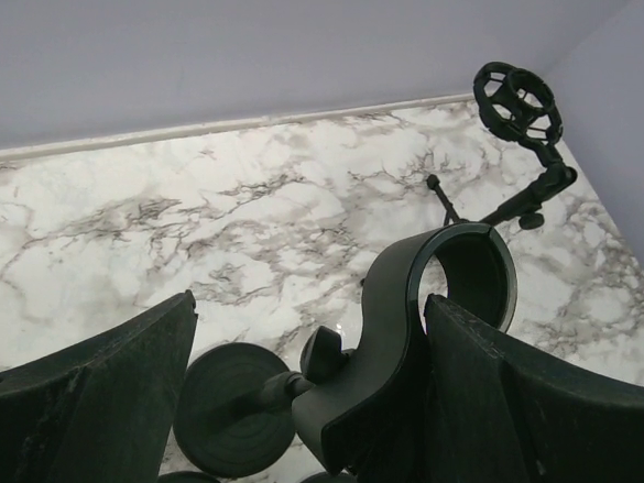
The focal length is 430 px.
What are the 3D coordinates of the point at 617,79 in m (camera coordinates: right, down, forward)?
(0.481, -0.264, 0.695)

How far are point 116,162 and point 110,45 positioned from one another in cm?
11.5

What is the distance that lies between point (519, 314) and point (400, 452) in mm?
472

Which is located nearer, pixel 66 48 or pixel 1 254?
pixel 66 48

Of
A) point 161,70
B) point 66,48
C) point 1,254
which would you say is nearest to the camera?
point 66,48

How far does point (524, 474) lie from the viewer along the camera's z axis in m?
0.075

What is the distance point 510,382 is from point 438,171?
0.542 m

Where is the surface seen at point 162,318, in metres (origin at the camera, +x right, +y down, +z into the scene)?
(-0.045, 0.022, 0.121)

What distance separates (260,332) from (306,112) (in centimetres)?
28.5

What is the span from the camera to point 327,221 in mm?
489

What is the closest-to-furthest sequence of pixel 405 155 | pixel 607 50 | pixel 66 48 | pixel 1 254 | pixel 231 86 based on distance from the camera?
pixel 66 48
pixel 1 254
pixel 231 86
pixel 405 155
pixel 607 50

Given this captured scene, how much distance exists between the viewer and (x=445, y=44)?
1.805 ft

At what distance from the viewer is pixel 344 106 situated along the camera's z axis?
57.1cm

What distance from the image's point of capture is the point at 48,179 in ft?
1.277

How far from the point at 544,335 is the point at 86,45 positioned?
0.585 metres

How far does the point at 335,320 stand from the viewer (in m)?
0.443

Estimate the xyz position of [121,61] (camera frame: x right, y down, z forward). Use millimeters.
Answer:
(-166, -150, 361)

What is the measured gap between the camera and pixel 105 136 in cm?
43.0

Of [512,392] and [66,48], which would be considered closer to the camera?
[512,392]

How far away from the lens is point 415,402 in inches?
5.38

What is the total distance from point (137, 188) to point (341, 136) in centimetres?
25.6

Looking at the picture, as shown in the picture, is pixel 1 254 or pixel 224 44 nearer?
pixel 1 254

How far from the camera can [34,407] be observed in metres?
0.068
